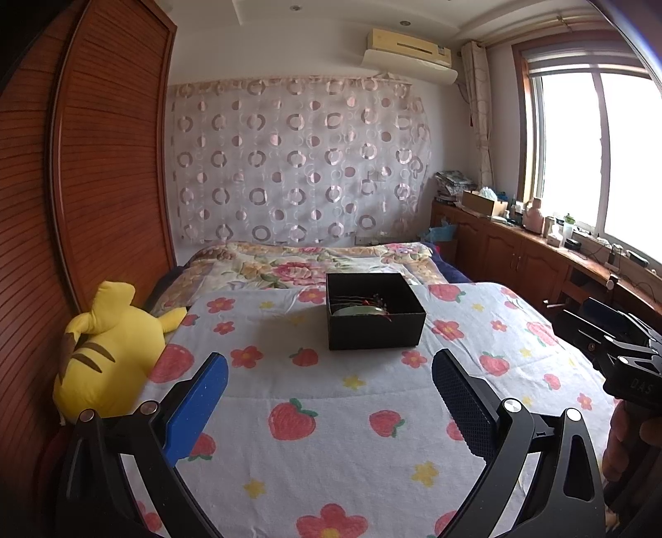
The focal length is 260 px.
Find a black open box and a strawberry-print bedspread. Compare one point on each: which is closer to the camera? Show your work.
Black open box: pixel (374, 326), depth ≈ 31.3 cm
Strawberry-print bedspread: pixel (331, 392), depth ≈ 26.4 cm
Depths: 26.4 < 31.3
Closer to the camera: strawberry-print bedspread
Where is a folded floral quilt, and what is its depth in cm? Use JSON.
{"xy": [306, 265], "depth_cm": 129.4}
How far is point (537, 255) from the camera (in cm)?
111.0
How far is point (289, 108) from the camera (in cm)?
168.7
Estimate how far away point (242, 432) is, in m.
0.208
